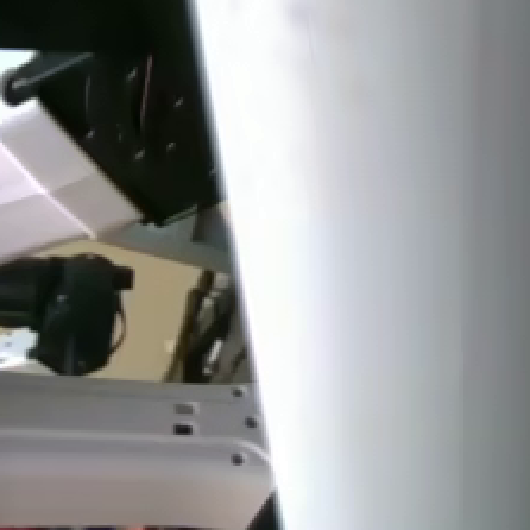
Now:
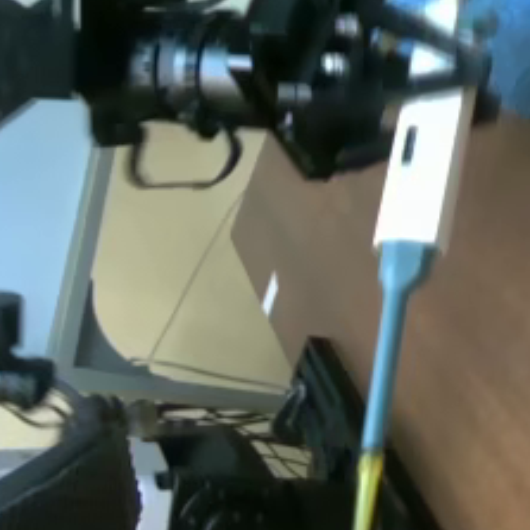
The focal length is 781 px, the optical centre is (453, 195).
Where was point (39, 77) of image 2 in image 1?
moved
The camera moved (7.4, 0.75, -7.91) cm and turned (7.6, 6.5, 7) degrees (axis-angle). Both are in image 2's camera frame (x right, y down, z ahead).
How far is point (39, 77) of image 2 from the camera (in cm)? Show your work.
Match in image 1: it moved, so can't triangulate
Estimated depth ≈ 34.7 cm
